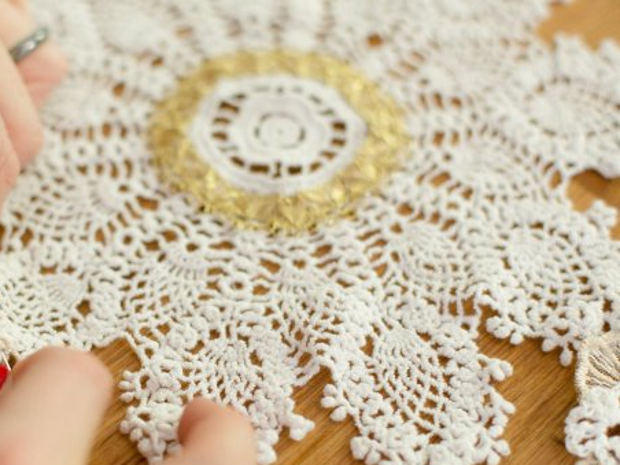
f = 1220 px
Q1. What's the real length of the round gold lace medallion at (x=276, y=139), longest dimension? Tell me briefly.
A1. I'd put the round gold lace medallion at (x=276, y=139) at 0.075 m.

